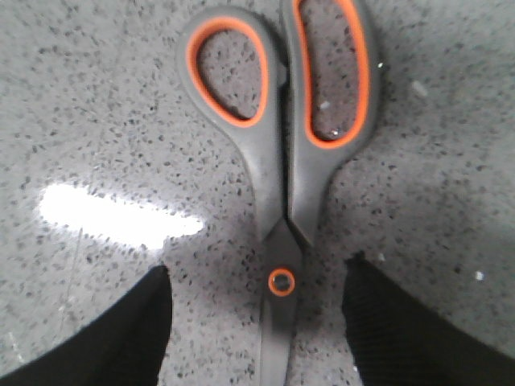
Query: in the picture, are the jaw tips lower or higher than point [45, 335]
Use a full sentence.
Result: In the picture, the jaw tips appear higher than point [45, 335].
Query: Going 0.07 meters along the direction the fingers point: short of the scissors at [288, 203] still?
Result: No
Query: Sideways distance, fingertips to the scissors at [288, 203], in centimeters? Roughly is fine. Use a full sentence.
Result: Taken left-right from the claw, the scissors at [288, 203] is located 1 centimeter right.
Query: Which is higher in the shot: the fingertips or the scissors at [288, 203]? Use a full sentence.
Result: In the shot, the scissors at [288, 203] appears higher than the fingertips.
